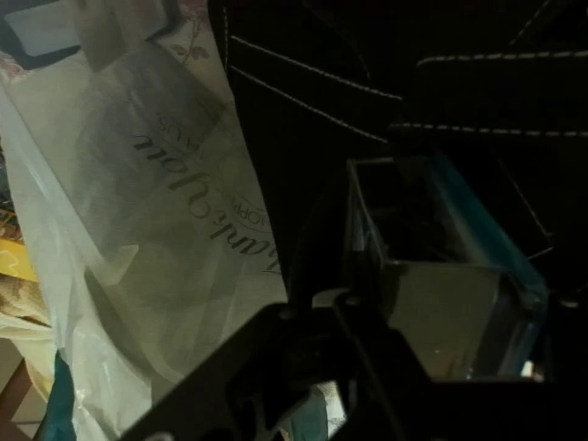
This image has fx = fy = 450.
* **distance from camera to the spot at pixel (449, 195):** 159mm
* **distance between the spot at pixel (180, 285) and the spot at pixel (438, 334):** 221mm
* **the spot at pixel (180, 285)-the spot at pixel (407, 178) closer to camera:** the spot at pixel (407, 178)
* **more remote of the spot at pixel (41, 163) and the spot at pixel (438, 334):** the spot at pixel (41, 163)
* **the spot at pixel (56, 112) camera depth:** 312mm
